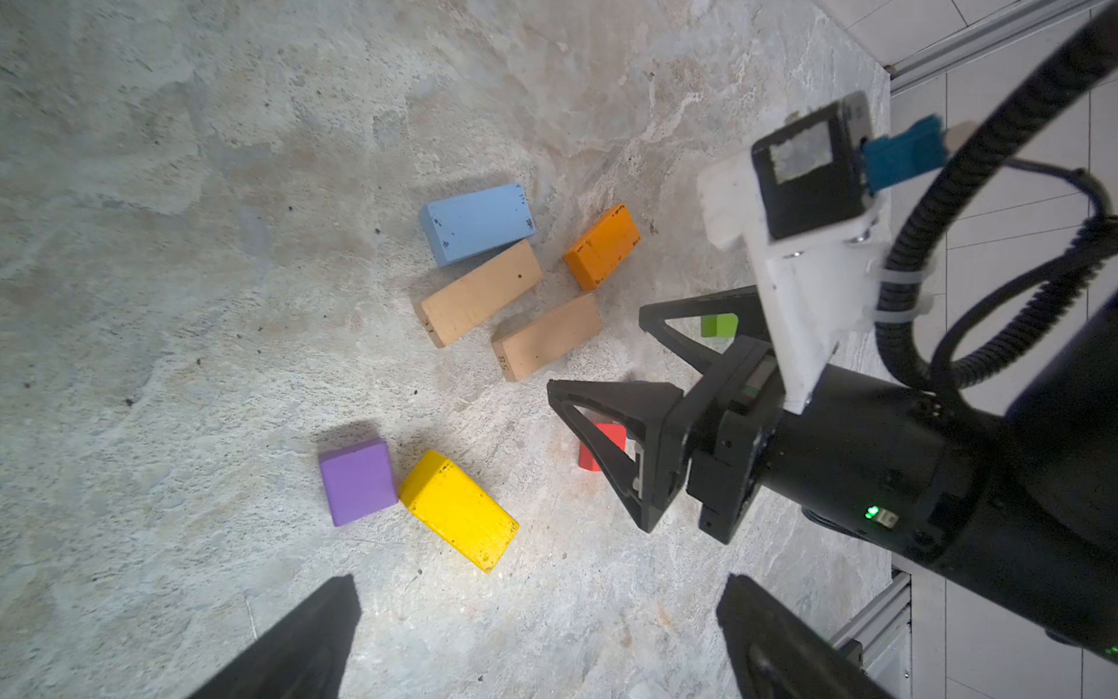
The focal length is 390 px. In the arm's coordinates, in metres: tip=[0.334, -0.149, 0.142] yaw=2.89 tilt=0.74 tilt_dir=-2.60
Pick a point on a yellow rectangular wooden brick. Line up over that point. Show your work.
Yellow rectangular wooden brick: pixel (444, 498)
Spot straight below the gripper: (410, 494)
Offset right in the picture ≈ 0.015 m
Offset up in the picture ≈ -0.003 m
Picture right, in the arm's axes = (cos(yaw), sin(yaw)) = (cos(2.89), sin(2.89)) = (-0.969, 0.249)
Picture up, in the arm's axes = (-sin(yaw), cos(yaw)) = (-0.249, -0.969)
Move = offset right * picture right + offset up * picture up = 0.015 * (-0.969, 0.249) + (-0.003) * (-0.249, -0.969) = (-0.014, 0.007) m
Target = tip + move = (0.334, -0.149) + (-0.014, 0.007) = (0.320, -0.142) m
Length of the move = sqrt((-0.014)^2 + 0.007^2) = 0.016 m
Lined up already (within 0.02 m)? 0.016 < 0.02, so yes
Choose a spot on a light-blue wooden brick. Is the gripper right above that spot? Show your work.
Light-blue wooden brick: pixel (479, 222)
Spot straight below the gripper: (410, 494)
Offset right in the picture ≈ 0.036 m
Offset up in the picture ≈ 0.131 m
Picture right, in the arm's axes = (cos(yaw), sin(yaw)) = (cos(2.89), sin(2.89)) = (-0.969, 0.249)
Picture up, in the arm's axes = (-sin(yaw), cos(yaw)) = (-0.249, -0.969)
Move = offset right * picture right + offset up * picture up = 0.036 * (-0.969, 0.249) + 0.131 * (-0.249, -0.969) = (-0.068, -0.118) m
Target = tip + move = (0.334, -0.149) + (-0.068, -0.118) = (0.266, -0.267) m
Length of the move = sqrt((-0.068)^2 + (-0.118)^2) = 0.136 m
Lined up (within 0.02 m)? 0.136 >= 0.02, so no
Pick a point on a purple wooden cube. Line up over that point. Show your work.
Purple wooden cube: pixel (358, 482)
Spot straight below the gripper: (410, 494)
Offset right in the picture ≈ -0.021 m
Offset up in the picture ≈ 0.007 m
Picture right, in the arm's axes = (cos(yaw), sin(yaw)) = (cos(2.89), sin(2.89)) = (-0.969, 0.249)
Picture up, in the arm's axes = (-sin(yaw), cos(yaw)) = (-0.249, -0.969)
Move = offset right * picture right + offset up * picture up = -0.021 * (-0.969, 0.249) + 0.007 * (-0.249, -0.969) = (0.019, -0.012) m
Target = tip + move = (0.334, -0.149) + (0.019, -0.012) = (0.353, -0.161) m
Length of the move = sqrt(0.019^2 + (-0.012)^2) = 0.022 m
Lined up already (within 0.02 m)? 0.022 >= 0.02, so no
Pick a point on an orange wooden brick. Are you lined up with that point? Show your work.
Orange wooden brick: pixel (611, 239)
Spot straight below the gripper: (410, 494)
Offset right in the picture ≈ 0.134 m
Offset up in the picture ≈ 0.142 m
Picture right, in the arm's axes = (cos(yaw), sin(yaw)) = (cos(2.89), sin(2.89)) = (-0.969, 0.249)
Picture up, in the arm's axes = (-sin(yaw), cos(yaw)) = (-0.249, -0.969)
Move = offset right * picture right + offset up * picture up = 0.134 * (-0.969, 0.249) + 0.142 * (-0.249, -0.969) = (-0.165, -0.104) m
Target = tip + move = (0.334, -0.149) + (-0.165, -0.104) = (0.169, -0.253) m
Length of the move = sqrt((-0.165)^2 + (-0.104)^2) = 0.195 m
Lined up (within 0.02 m)? 0.195 >= 0.02, so no
